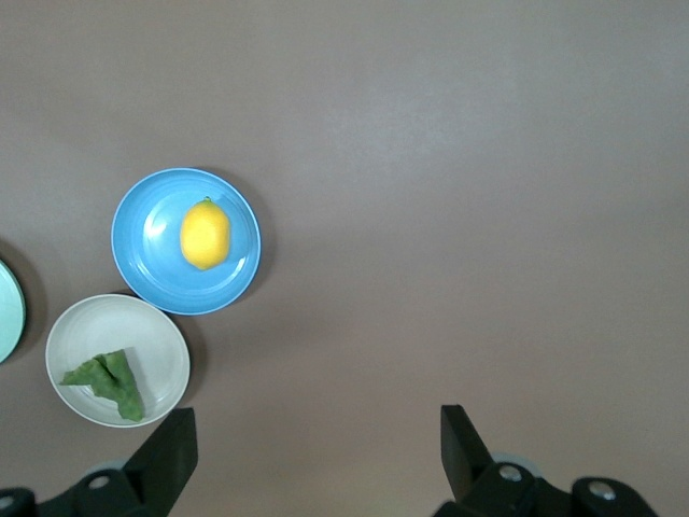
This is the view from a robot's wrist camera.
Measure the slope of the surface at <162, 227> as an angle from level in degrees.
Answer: approximately 2 deg
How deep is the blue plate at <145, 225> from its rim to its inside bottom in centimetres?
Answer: approximately 2 cm
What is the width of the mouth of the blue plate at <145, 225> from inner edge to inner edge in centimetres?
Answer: approximately 19 cm
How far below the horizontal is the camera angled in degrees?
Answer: approximately 81 deg
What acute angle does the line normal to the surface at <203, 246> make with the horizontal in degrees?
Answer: approximately 81 deg
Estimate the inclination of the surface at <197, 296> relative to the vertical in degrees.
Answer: approximately 67 deg
